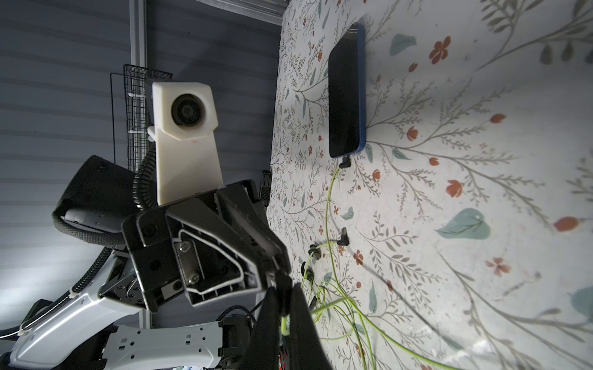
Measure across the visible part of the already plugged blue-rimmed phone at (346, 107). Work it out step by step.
Real size ≈ 14.7 cm
Edge pixels: (346, 31), (347, 154)
Size in the image = √((347 - 346)² + (154 - 31)²) = 123 px
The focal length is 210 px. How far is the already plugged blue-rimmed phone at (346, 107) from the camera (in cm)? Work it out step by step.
Distance = focal length · real size / size in the image = 210 · 14.7 / 123 = 25.1 cm
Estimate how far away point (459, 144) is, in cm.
14.5
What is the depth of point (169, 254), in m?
0.13
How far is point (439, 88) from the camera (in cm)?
15.9
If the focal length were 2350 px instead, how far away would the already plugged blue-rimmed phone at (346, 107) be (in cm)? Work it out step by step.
Distance = focal length · real size / size in the image = 2350 · 14.7 / 123 = 280.9 cm
